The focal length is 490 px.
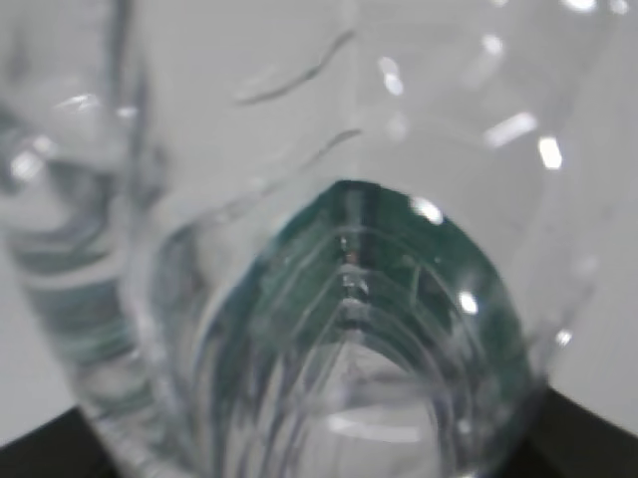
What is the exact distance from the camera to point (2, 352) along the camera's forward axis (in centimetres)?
27.0

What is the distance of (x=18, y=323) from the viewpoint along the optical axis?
0.277 m

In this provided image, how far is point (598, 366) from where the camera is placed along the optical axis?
25.8cm

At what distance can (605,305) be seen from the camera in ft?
0.868

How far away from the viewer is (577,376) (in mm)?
259
